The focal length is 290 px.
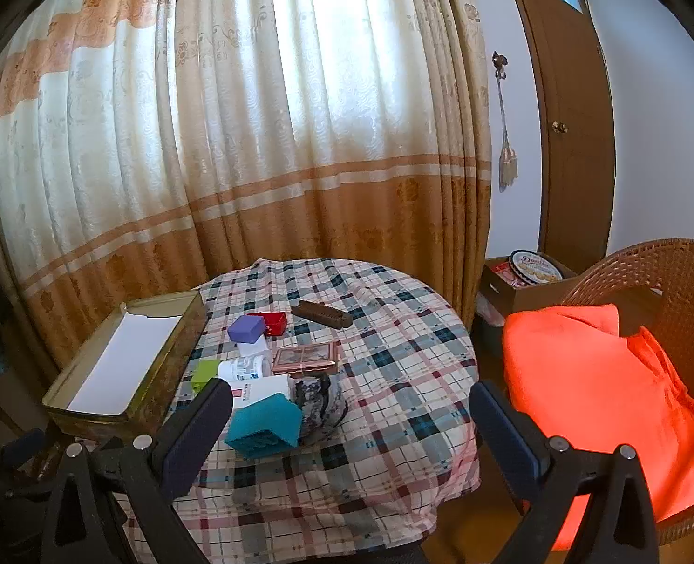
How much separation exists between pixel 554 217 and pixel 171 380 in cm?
155.4

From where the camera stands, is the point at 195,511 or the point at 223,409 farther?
the point at 195,511

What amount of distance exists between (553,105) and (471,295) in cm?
103.2

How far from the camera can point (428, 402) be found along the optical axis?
240 mm

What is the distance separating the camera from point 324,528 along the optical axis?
0.143 m

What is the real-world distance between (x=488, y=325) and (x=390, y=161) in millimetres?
690

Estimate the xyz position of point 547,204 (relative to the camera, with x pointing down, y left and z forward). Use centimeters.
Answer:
(-39.5, -97.0, 111.2)

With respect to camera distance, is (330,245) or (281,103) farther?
(330,245)

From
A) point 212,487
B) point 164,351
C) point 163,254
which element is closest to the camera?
point 212,487

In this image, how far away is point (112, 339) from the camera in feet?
1.239

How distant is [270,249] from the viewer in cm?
76.2

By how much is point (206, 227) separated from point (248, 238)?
0.427 ft

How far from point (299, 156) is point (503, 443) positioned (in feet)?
2.443

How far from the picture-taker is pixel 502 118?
2.894ft

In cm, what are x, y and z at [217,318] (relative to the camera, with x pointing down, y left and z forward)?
(6.1, 22.3, 45.5)

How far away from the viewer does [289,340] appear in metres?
0.378

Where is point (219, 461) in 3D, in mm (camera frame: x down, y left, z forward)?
(163, 119, 207)

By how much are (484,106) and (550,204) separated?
704 mm

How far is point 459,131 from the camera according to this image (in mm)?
751

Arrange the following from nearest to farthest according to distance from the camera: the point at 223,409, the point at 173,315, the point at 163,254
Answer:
the point at 223,409
the point at 173,315
the point at 163,254

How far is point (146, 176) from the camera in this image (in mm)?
623

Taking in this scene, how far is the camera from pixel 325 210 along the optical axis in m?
0.772
